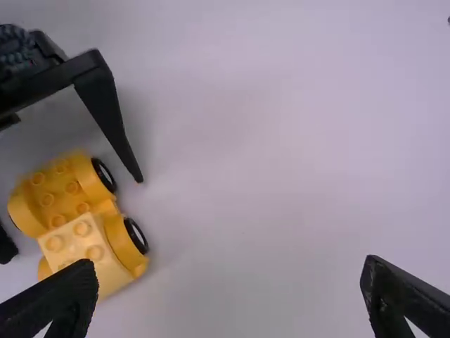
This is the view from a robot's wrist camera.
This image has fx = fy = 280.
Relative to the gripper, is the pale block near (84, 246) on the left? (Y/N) Y.
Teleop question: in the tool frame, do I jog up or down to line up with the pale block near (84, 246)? Down.
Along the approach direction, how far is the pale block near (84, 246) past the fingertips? 51mm.
